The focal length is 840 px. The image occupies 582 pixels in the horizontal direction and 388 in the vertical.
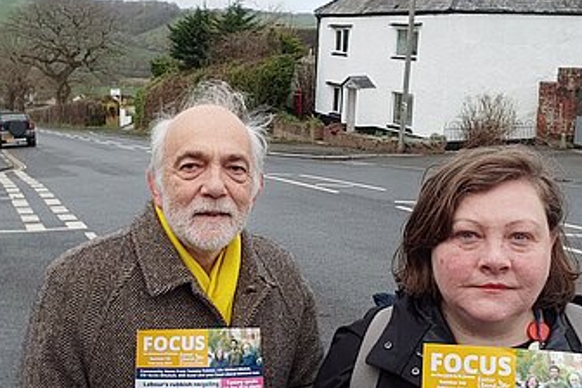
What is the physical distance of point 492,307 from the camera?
1939mm

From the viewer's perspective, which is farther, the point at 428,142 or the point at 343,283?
the point at 428,142

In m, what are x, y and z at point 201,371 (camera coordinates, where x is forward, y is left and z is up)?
(2.13, 0.23, -0.46)

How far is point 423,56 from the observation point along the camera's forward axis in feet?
112

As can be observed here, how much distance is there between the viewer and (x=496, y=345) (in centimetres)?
201

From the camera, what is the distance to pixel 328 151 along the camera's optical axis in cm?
3350

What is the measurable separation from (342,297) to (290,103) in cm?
3568

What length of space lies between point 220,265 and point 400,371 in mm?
695

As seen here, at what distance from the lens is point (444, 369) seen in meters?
1.82

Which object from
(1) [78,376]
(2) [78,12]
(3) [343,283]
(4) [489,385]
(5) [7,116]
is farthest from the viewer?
(2) [78,12]

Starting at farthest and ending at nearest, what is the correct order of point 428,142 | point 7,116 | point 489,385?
point 7,116, point 428,142, point 489,385

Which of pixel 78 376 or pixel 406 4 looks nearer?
pixel 78 376

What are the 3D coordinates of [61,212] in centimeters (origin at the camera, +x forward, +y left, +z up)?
(1418, 394, -31)

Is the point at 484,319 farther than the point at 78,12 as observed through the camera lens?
No

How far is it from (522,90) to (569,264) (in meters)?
32.8

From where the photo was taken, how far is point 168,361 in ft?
6.99

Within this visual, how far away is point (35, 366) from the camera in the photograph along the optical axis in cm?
220

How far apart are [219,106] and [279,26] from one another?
1889 inches

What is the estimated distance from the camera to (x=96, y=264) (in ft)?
7.51

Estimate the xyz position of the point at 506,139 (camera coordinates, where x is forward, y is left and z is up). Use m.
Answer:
(31.41, -7.92, 1.99)

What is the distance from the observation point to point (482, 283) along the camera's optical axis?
6.41 feet

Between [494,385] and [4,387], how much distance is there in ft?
15.8

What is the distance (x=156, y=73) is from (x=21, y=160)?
2671 centimetres
